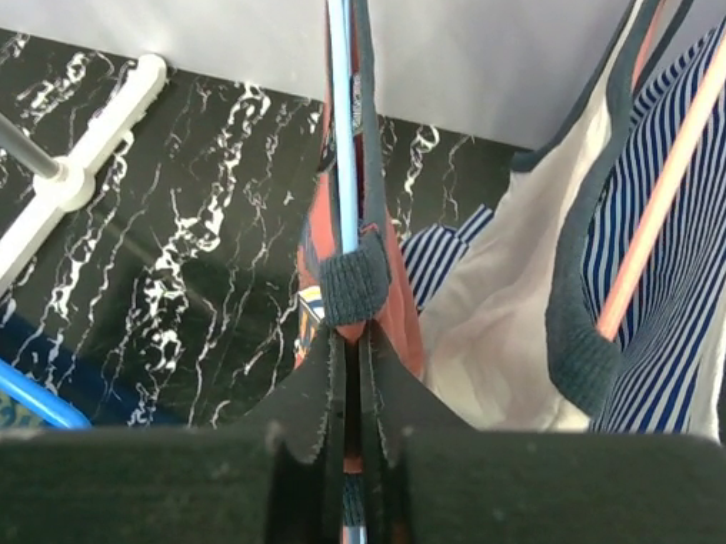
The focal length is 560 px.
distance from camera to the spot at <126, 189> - 64 centimetres
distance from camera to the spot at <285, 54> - 60 centimetres
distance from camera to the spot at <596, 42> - 46 centimetres
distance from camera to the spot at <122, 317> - 59 centimetres
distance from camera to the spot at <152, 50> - 67 centimetres
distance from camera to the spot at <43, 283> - 60 centimetres
